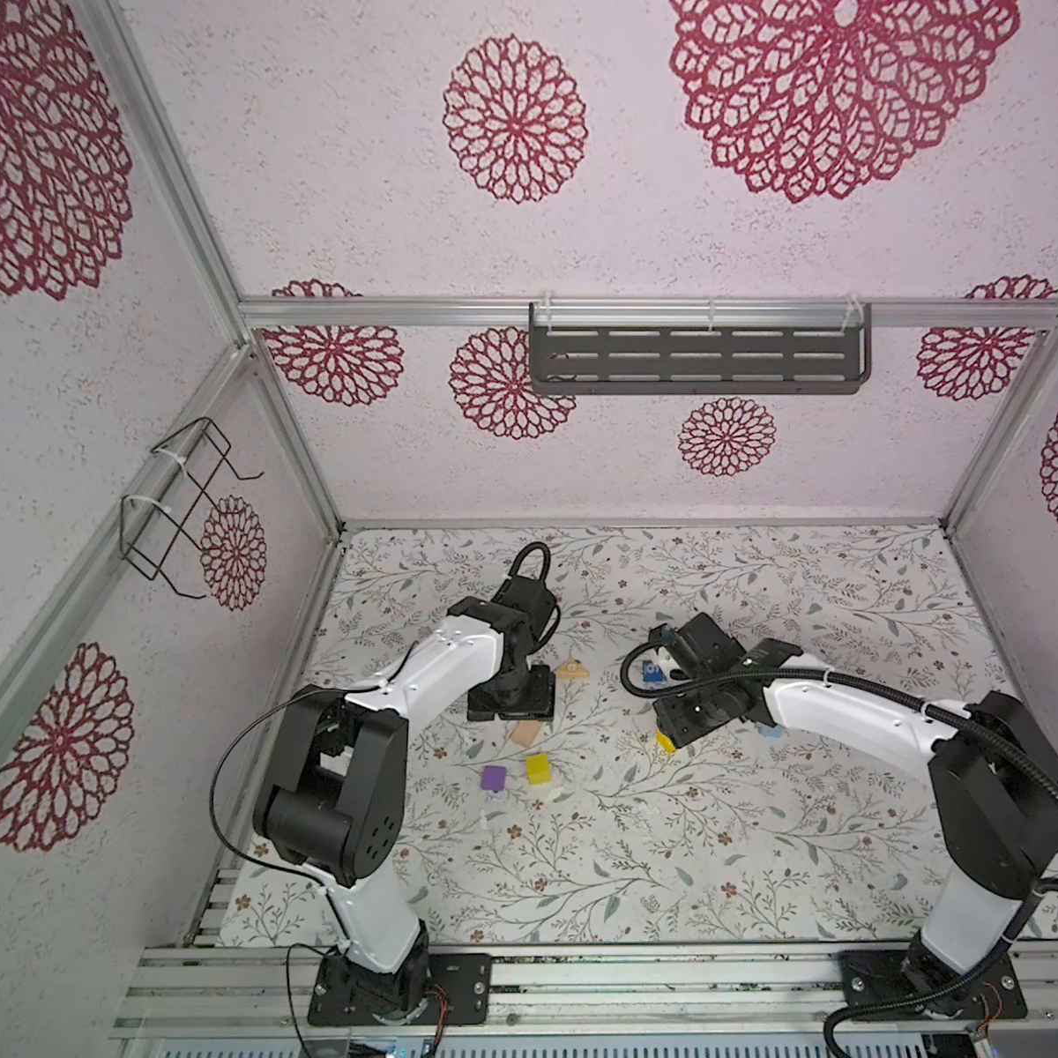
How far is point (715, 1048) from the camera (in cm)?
72.2
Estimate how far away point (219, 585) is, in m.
0.942
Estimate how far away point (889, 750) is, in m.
0.541
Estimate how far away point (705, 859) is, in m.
0.857
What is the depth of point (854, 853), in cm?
85.9
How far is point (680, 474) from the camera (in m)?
1.217
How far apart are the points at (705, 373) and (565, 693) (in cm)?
52.0
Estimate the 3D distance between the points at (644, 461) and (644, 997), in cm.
82.3
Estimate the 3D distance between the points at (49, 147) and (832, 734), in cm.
94.9
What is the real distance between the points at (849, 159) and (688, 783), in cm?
83.6
